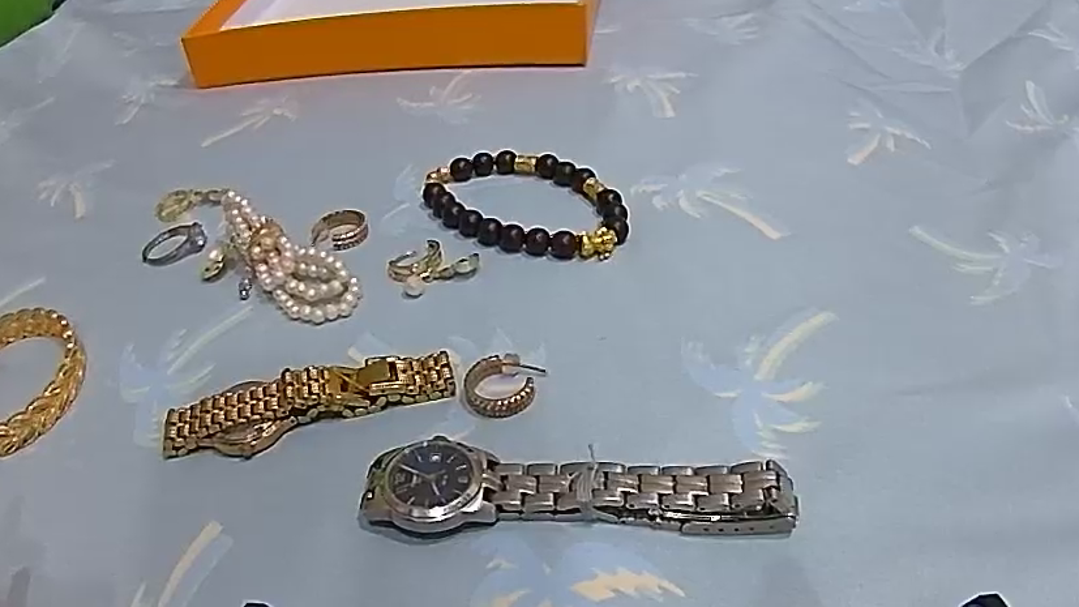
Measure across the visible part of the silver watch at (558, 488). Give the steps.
Real size: about 9.4 cm
Edge pixels: (362, 488), (795, 488)
Size in the image = 795 - 362 = 433 px
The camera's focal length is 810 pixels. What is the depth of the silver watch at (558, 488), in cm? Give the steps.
Depth = focal length * real size / size in the image = 810 * 9.4 / 433 = 17.6 cm
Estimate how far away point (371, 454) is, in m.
0.184
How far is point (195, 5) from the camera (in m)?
0.440
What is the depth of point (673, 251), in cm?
24.6
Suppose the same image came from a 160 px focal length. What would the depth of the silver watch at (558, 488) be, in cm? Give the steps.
Depth = focal length * real size / size in the image = 160 * 9.4 / 433 = 3.5 cm
